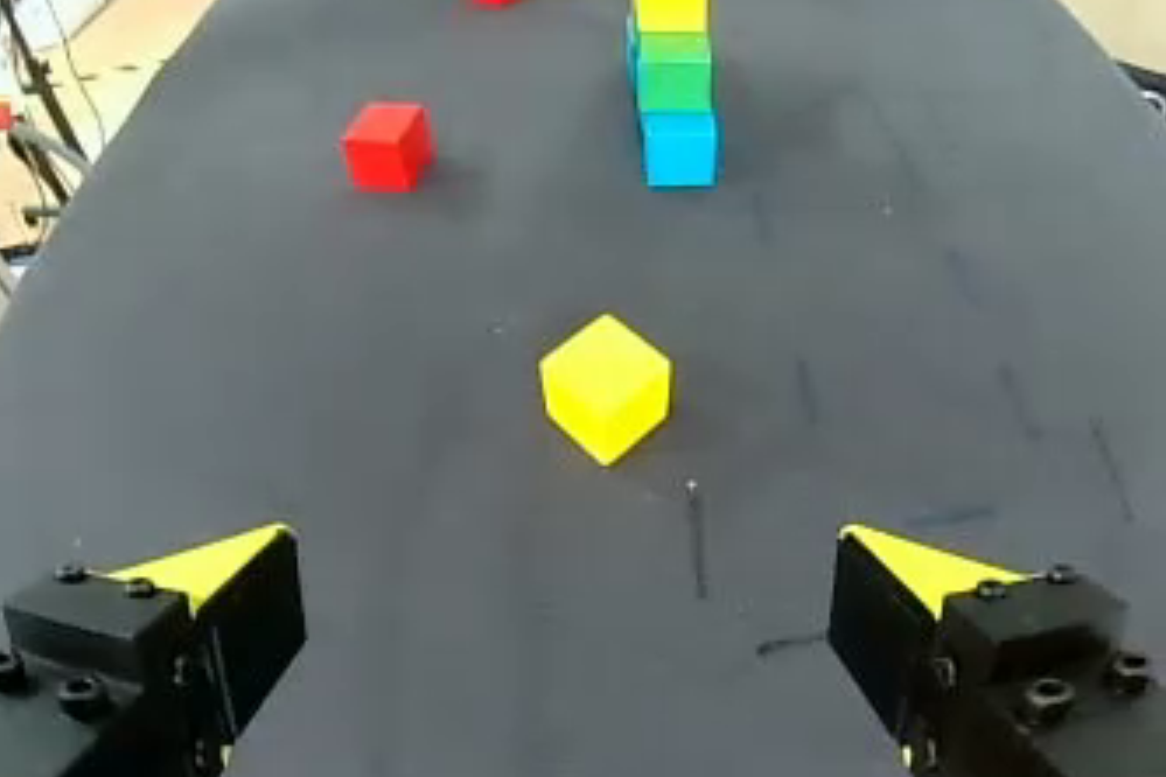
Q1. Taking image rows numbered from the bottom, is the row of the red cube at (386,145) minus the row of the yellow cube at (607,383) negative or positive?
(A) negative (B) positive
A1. B

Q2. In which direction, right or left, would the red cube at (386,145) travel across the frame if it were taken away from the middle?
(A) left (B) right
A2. A

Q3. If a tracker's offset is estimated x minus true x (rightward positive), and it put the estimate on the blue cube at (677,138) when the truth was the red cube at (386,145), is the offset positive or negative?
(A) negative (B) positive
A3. B

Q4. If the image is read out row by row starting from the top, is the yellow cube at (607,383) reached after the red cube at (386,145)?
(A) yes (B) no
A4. A

